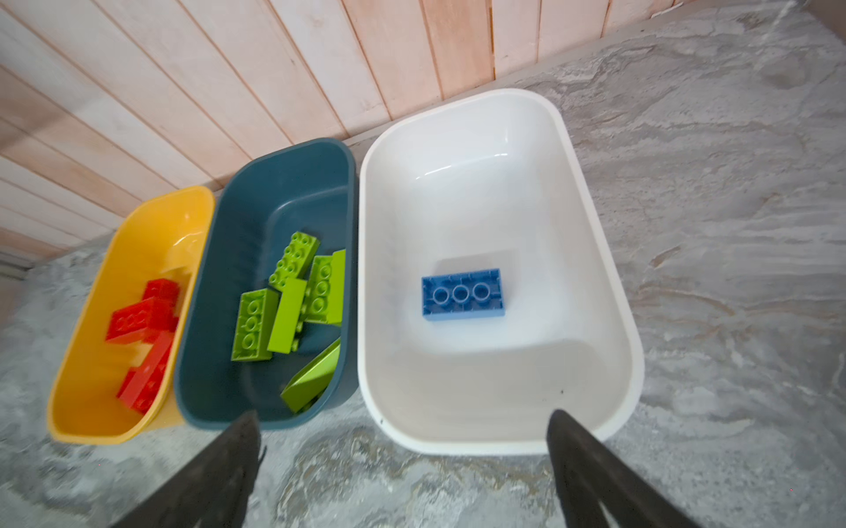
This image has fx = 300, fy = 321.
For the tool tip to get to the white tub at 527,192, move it 11 centimetres right, 2 centimetres up and 21 centimetres forward.
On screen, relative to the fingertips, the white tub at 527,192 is higher.
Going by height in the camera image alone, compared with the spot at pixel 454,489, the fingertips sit higher.
